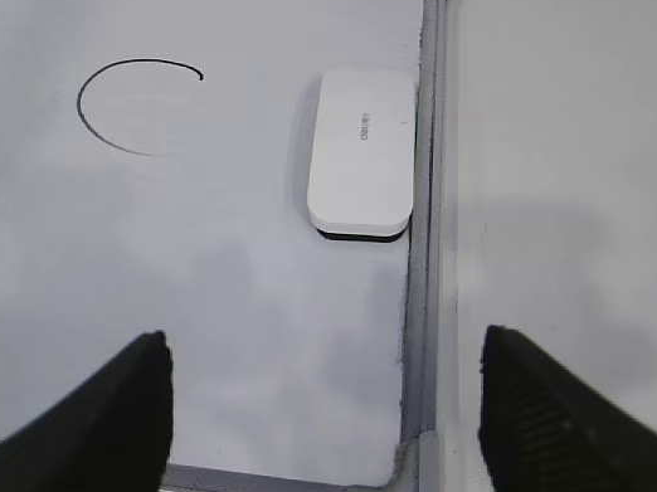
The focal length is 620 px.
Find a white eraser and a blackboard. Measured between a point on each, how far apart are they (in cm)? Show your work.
White eraser: pixel (363, 149), depth ~ 38.3 cm
Blackboard: pixel (432, 113), depth ~ 42.9 cm
Difference across the image ~ 5.9 cm
Depth difference = 42.9 - 38.3 = 4.6 cm
Distance = sqrt(difference across the image**2 + depth difference**2) = sqrt(5.9**2 + 4.6**2) = 7.5 cm
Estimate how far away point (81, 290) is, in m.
0.35
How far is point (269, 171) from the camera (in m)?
0.40
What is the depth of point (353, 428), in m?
0.30
